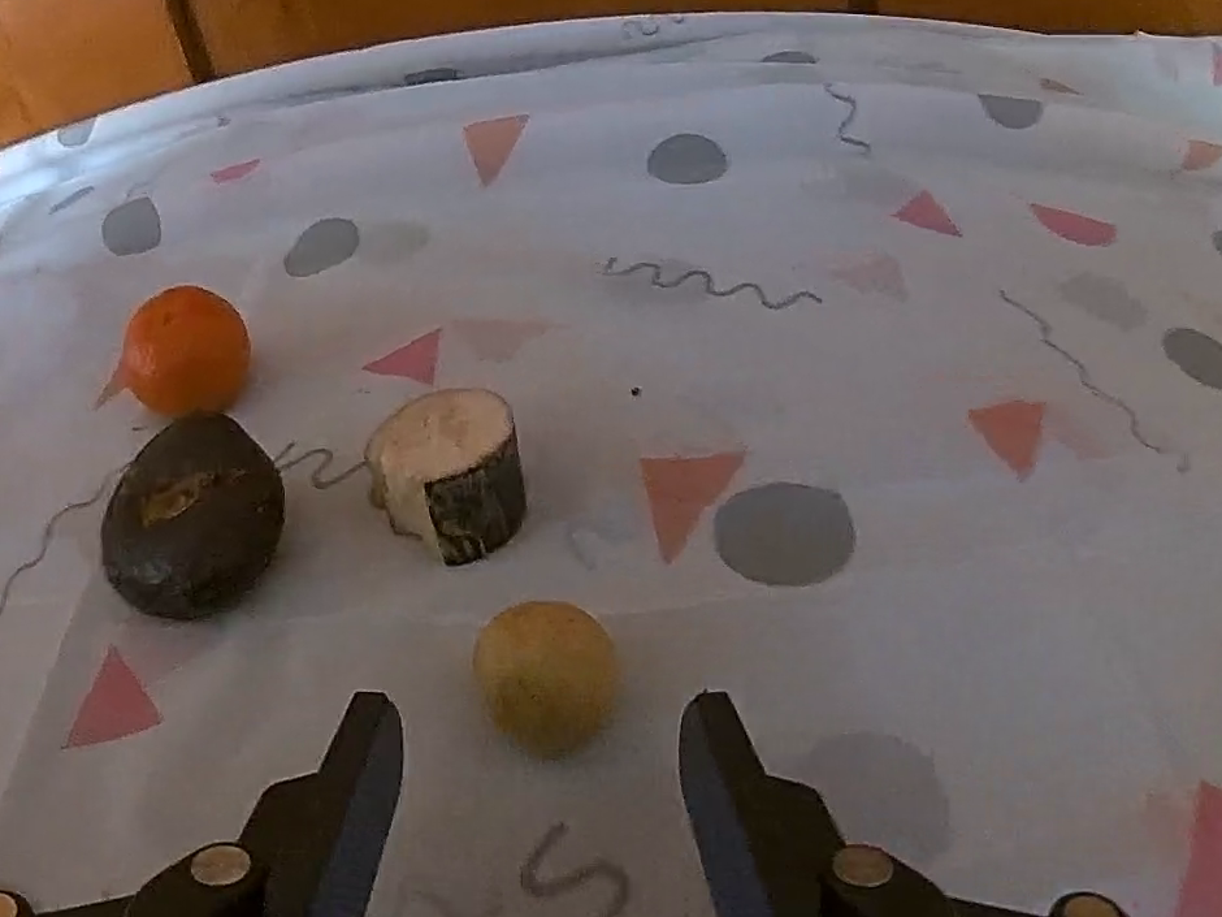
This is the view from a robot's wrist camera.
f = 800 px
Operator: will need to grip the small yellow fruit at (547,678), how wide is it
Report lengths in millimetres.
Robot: Around 24 millimetres, I'd say.
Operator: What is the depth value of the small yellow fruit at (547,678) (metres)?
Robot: Estimated at 0.128 metres.
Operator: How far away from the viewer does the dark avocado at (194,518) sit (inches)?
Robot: The dark avocado at (194,518) sits about 6.3 inches away.
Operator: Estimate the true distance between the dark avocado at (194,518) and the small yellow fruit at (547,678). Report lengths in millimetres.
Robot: Close to 85 millimetres.
